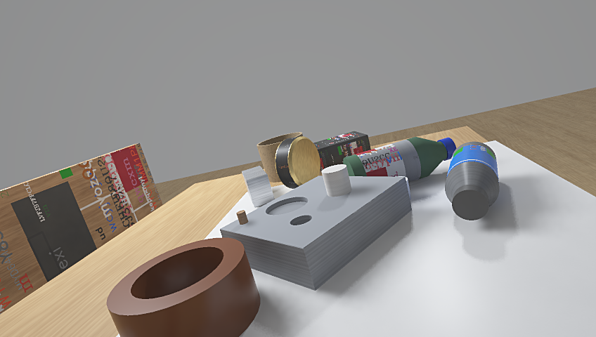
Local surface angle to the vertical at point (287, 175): 11°
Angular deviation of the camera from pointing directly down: 77°
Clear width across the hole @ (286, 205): 5 cm
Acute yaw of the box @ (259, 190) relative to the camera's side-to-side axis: 76°
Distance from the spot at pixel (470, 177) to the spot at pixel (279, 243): 19 cm
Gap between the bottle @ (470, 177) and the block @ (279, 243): 4 cm
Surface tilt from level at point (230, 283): 90°
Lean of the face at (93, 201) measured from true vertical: 0°
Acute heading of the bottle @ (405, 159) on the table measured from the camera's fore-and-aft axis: 85°
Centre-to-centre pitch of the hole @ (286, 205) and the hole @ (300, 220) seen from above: 6 cm
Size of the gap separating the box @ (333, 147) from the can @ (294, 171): 4 cm
